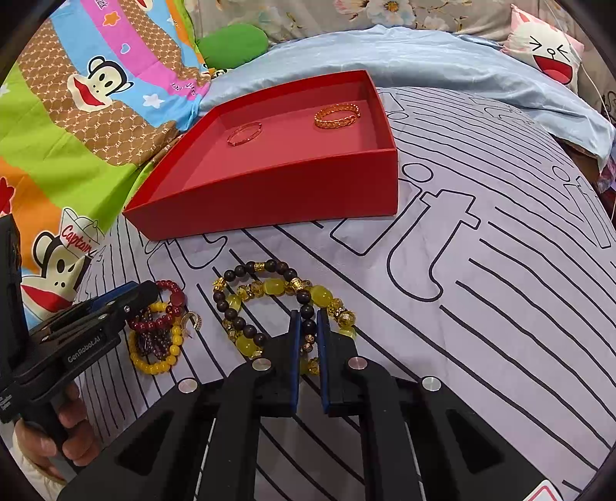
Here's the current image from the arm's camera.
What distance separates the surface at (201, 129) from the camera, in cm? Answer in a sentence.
The picture puts the surface at (201, 129) at a depth of 28.0 cm.
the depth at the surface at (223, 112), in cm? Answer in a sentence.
From the viewpoint of this photo, the surface at (223, 112) is 30.7 cm away.
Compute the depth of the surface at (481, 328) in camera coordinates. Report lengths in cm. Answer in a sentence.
The surface at (481, 328) has a depth from the camera of 9.6 cm.
